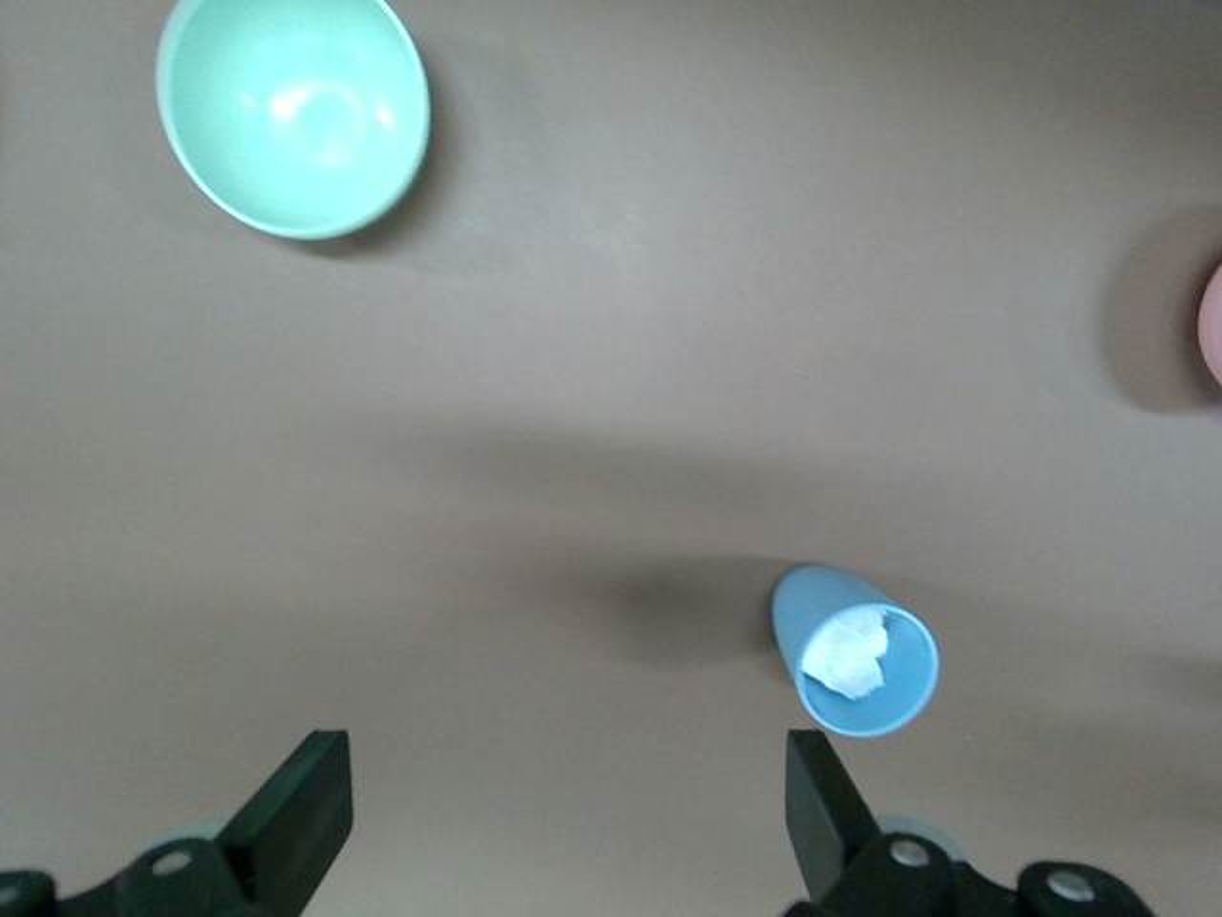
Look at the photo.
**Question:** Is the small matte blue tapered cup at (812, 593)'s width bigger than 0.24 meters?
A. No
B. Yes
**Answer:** A

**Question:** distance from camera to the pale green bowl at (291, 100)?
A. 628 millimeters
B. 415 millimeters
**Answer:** B

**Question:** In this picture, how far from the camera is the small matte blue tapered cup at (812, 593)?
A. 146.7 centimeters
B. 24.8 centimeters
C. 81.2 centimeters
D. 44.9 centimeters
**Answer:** D

